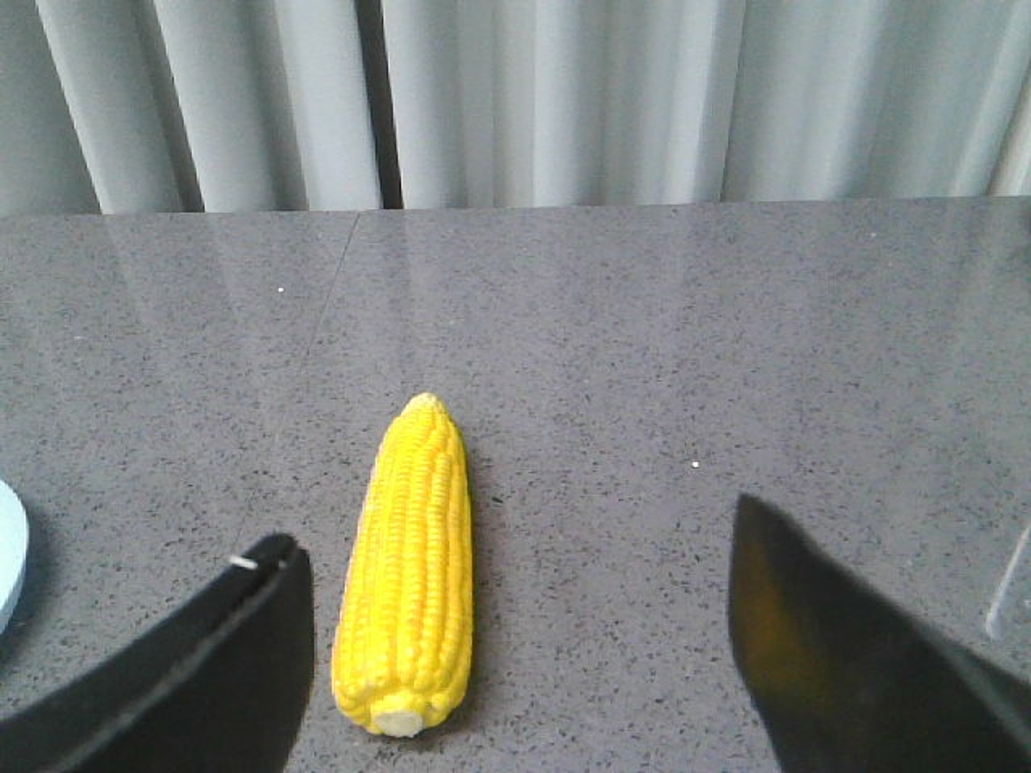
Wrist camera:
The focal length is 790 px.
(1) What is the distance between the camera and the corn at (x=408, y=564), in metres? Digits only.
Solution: 0.304
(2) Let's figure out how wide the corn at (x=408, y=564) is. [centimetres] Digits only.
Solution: 5.0
